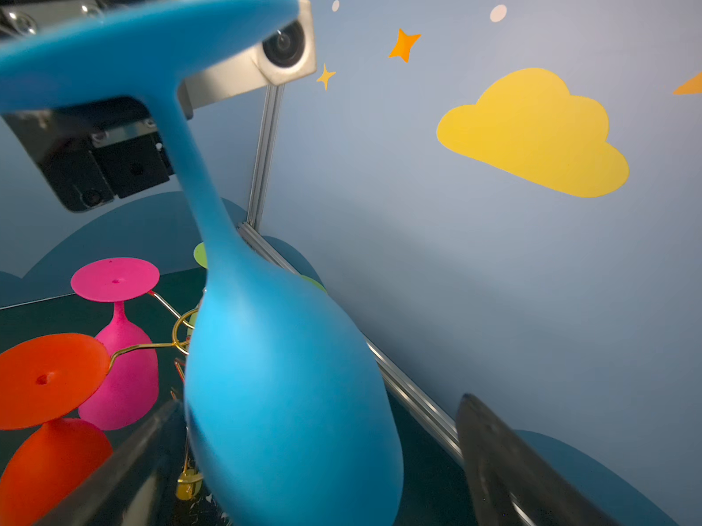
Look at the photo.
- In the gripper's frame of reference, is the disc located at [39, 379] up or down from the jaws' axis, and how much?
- You'd move 8.8 cm down.
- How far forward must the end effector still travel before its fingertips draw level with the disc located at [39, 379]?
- That'd be 8.7 cm.
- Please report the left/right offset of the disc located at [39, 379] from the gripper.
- Probably 19.2 cm to the left.
